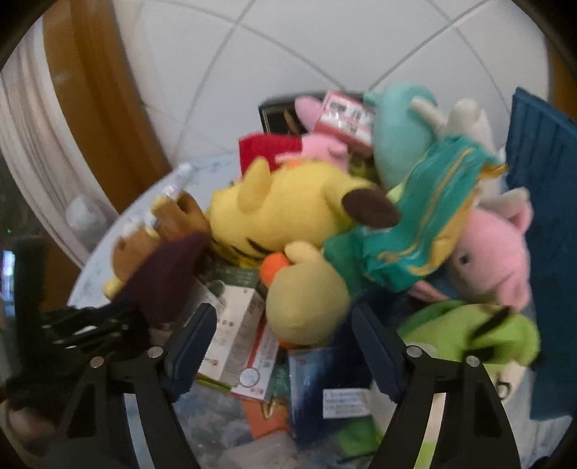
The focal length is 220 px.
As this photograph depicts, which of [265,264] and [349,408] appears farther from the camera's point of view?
[265,264]

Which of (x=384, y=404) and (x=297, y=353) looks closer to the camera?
(x=384, y=404)

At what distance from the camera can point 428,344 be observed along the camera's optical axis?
105 mm

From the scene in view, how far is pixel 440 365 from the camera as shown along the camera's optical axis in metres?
0.06

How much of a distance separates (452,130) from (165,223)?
1.161 feet

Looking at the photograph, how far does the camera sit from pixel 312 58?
1.411 feet

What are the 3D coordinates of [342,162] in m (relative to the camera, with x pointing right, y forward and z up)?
(0.094, 0.332, 0.135)

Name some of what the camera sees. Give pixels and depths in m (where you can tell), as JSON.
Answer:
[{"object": "pink pig", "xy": [494, 248]}, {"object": "blue container", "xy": [548, 216]}, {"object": "pale yellow duck", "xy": [307, 288], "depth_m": 0.183}]

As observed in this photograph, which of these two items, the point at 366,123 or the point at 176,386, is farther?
the point at 366,123

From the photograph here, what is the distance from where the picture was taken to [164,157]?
29.80 inches

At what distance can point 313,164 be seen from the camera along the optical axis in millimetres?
248

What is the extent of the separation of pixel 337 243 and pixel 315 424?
18.2 centimetres

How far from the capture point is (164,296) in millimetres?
188

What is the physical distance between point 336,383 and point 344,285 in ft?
0.30

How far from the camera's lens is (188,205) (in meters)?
0.29

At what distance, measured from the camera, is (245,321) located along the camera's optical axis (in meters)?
0.22

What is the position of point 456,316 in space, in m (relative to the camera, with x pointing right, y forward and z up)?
(0.107, 0.102, -0.043)

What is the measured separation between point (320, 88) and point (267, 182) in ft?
1.49
